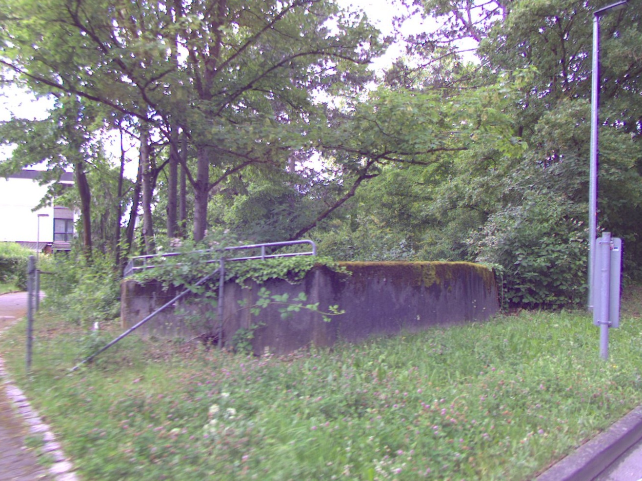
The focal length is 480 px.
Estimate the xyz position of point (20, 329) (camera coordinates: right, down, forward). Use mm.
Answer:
(-4407, 1259, 6644)

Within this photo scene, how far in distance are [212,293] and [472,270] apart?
180 inches

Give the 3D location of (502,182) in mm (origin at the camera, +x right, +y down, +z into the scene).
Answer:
(4830, -1506, 13784)

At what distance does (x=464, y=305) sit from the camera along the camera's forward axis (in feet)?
27.1

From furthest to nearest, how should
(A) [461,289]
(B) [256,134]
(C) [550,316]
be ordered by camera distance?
(C) [550,316] → (A) [461,289] → (B) [256,134]

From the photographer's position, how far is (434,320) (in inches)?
300

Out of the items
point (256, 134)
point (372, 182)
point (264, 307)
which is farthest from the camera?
point (372, 182)

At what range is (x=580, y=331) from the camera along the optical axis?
7.29 m

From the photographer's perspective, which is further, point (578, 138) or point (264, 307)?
point (578, 138)

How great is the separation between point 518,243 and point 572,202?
4.59 feet

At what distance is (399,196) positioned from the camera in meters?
21.4

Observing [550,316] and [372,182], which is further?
[372,182]

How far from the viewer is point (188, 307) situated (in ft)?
21.2

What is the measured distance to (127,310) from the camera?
6814 mm

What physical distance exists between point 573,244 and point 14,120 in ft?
43.5

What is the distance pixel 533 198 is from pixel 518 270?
1.66 m

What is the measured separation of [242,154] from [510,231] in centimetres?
606

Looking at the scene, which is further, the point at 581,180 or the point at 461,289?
the point at 581,180

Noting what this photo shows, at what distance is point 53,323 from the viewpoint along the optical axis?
7074 mm

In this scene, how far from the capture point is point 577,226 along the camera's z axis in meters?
12.2

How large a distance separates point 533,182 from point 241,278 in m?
8.86

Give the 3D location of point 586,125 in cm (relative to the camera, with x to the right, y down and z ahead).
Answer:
(575, -242, 1140)

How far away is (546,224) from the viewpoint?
35.9 ft
